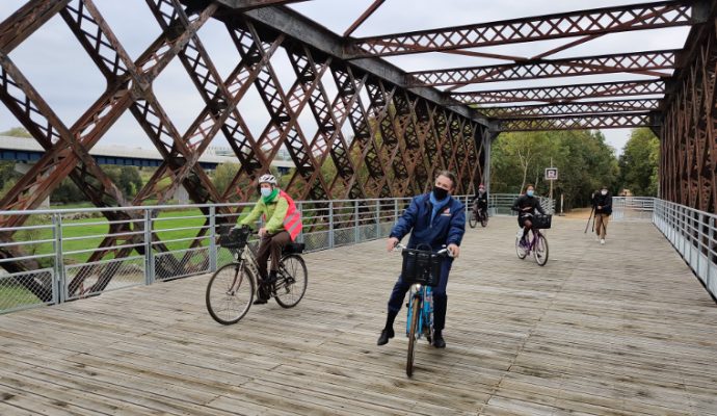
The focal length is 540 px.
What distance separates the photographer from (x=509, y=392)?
13.1ft

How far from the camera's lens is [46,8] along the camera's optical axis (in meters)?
7.98

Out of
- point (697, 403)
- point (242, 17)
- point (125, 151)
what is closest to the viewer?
point (697, 403)

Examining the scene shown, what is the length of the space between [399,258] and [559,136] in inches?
2093

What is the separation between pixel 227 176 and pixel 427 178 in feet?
122

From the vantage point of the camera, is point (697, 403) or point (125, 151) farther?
point (125, 151)

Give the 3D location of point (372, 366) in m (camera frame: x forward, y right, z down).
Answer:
(4.53, 0.12, 1.34)

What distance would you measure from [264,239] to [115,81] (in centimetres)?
536

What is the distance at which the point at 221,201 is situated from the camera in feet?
38.5

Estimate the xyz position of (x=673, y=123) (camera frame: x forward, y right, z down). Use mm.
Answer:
(20922, 12322, -3309)

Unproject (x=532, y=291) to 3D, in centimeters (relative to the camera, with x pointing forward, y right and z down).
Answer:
(797, 259, 124)

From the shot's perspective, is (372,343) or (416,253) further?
(372,343)

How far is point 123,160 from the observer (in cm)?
3472

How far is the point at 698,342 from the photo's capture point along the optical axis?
5.36 metres

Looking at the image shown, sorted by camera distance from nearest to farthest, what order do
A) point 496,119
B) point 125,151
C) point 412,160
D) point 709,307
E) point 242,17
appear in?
point 709,307 → point 242,17 → point 412,160 → point 496,119 → point 125,151

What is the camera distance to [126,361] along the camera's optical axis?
181 inches

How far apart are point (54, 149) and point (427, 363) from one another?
7.04m

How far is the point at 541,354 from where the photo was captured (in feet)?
16.2

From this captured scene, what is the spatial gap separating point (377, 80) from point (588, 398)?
15906 millimetres

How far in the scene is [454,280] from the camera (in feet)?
29.2

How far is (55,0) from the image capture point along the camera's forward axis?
8.05 meters

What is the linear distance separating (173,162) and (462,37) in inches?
323
